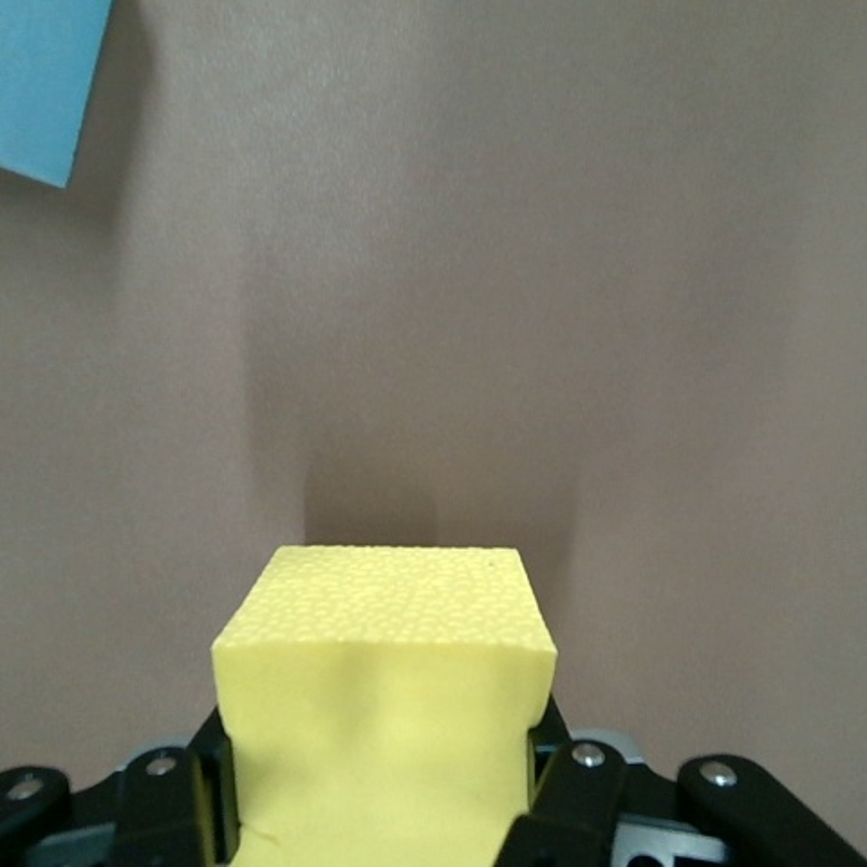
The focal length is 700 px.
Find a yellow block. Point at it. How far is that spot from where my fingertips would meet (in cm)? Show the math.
Where the fingertips would meet: at (391, 691), depth ≈ 16.4 cm
Yellow block: at (383, 672), depth ≈ 11.5 cm
Forward = object depth − fingertip depth = 11.5 − 16.4 = -4.9 cm
Right of the fingertips ≈ 0.2 cm
Down from the fingertips ≈ -2.1 cm
Total distance = √(forward² + right² + down²) = √((-4.9)² + 0.2² + (-2.1)²) = 5.3 cm
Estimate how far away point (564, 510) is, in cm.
19.5
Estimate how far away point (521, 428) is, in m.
0.191
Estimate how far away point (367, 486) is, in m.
0.192
